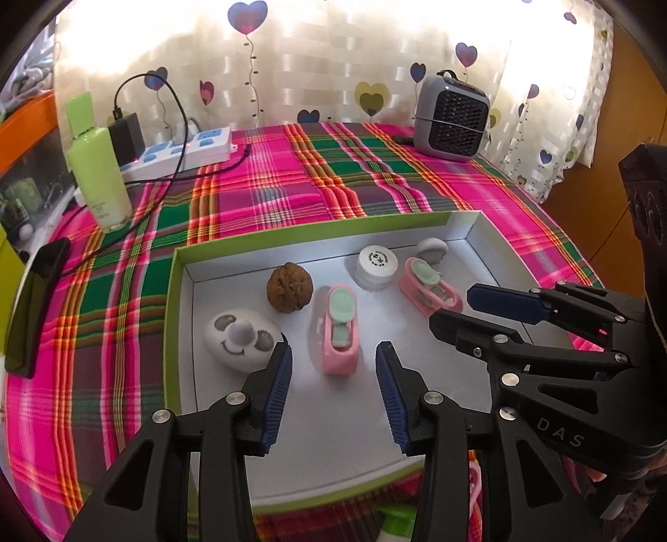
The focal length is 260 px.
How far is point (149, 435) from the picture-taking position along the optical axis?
5.3 cm

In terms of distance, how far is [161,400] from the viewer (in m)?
0.114

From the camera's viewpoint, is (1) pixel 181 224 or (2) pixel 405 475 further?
(1) pixel 181 224

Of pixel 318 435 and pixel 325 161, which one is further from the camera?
pixel 325 161

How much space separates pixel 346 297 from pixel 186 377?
0.099 meters

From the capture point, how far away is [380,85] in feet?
1.246

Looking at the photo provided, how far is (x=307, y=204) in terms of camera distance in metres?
0.224

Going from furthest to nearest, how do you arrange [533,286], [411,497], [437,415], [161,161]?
[161,161]
[533,286]
[411,497]
[437,415]

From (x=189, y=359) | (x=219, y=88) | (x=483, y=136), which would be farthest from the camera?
(x=483, y=136)

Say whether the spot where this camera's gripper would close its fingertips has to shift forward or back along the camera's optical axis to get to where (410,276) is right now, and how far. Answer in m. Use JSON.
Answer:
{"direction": "forward", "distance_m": 0.031}

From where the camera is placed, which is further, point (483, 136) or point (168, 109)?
point (483, 136)

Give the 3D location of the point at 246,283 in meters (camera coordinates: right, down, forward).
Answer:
(-0.059, 0.000, 0.167)

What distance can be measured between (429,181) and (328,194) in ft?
0.454

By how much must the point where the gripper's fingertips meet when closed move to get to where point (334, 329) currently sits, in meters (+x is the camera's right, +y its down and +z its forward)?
(0.001, -0.011, 0.002)

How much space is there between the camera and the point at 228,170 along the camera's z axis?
0.861 feet

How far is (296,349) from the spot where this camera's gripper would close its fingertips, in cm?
2.5

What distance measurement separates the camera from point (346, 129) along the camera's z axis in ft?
1.216

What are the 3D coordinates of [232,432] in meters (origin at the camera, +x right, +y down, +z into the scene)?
(-0.030, 0.044, 0.062)

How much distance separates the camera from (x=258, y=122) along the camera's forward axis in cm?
37.5

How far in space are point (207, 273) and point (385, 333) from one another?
124 millimetres

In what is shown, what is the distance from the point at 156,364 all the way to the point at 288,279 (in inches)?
3.97

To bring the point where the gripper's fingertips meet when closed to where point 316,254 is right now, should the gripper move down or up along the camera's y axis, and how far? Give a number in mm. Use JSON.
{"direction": "up", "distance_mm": 55}

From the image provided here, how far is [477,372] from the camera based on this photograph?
0.141 meters

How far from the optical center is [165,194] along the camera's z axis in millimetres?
225

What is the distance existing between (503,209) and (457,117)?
14.8cm

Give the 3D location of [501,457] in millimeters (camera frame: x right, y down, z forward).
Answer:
(46, 47, 46)

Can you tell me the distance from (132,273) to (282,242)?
0.438ft
